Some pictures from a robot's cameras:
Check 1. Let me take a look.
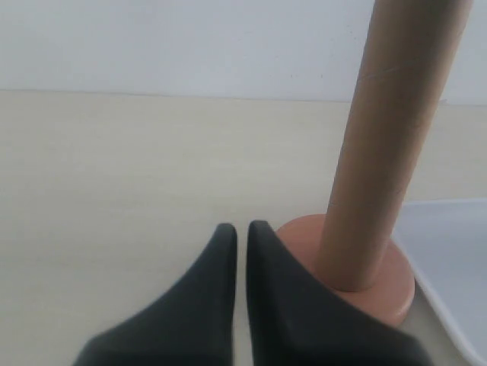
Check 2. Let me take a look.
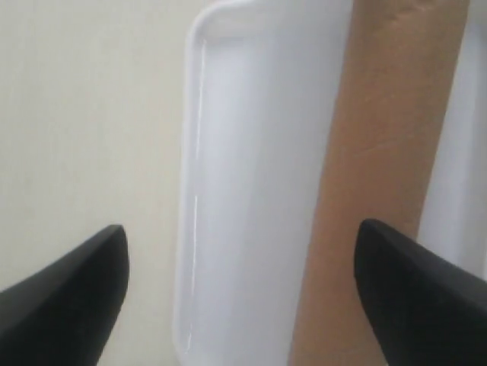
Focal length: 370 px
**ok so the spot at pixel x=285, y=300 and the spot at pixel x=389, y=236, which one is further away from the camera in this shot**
the spot at pixel x=285, y=300

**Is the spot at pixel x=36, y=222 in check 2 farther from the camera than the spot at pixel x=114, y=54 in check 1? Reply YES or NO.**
NO

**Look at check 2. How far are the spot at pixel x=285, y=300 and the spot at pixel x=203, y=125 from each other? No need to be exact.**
134 mm

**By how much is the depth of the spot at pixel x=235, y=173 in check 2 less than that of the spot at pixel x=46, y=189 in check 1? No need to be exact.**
190 mm

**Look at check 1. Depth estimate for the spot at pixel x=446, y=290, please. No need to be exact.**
339 mm

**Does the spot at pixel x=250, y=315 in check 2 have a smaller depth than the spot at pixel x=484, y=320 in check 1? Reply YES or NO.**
YES

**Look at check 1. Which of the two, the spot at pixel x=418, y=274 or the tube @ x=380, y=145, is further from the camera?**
the spot at pixel x=418, y=274

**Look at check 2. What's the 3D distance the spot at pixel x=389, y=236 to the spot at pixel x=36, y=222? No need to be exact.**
368 mm

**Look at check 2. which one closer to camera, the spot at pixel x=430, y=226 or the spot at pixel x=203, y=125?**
the spot at pixel x=430, y=226

